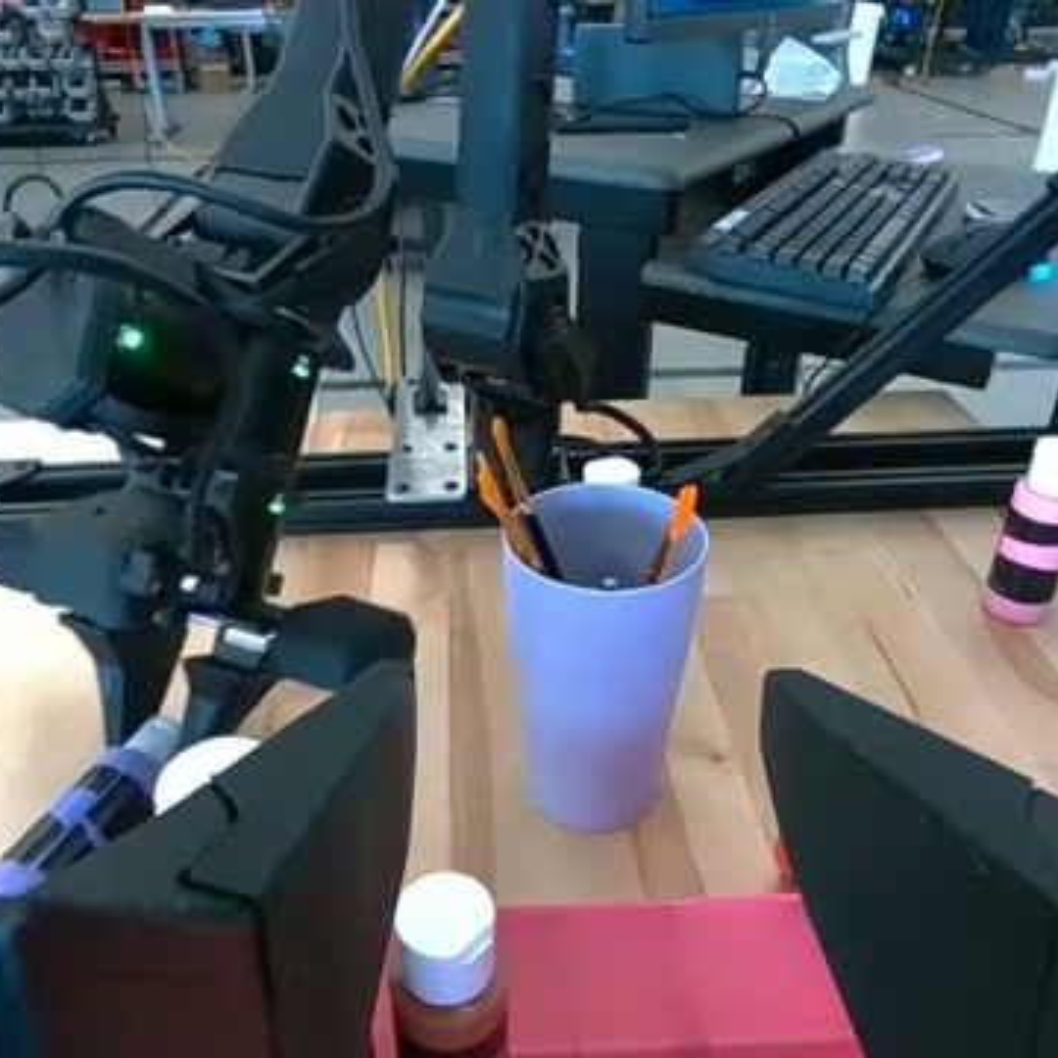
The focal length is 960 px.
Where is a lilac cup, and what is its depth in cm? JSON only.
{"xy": [598, 636], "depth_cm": 33.8}
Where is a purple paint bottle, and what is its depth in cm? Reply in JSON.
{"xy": [1047, 495], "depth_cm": 47.5}
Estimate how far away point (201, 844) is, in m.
0.065
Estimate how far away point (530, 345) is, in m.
0.523
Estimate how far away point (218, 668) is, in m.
0.377
